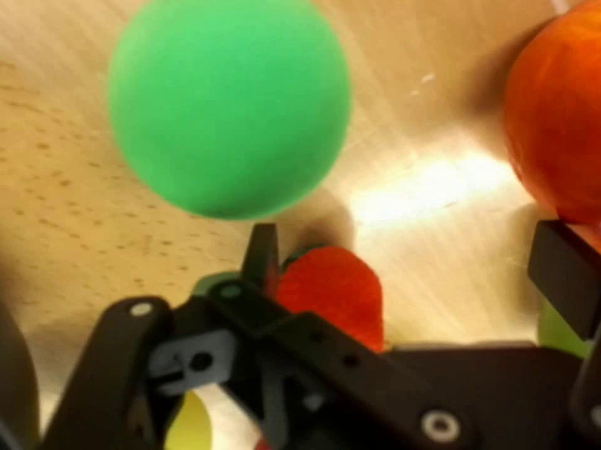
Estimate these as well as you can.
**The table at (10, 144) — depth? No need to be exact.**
150 millimetres

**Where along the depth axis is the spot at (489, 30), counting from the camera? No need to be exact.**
149 millimetres

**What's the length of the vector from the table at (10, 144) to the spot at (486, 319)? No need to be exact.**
217 millimetres

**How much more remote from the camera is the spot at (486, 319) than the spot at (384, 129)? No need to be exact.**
69 millimetres

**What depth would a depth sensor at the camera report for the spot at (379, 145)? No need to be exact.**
168 millimetres

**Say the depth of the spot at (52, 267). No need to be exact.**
178 millimetres

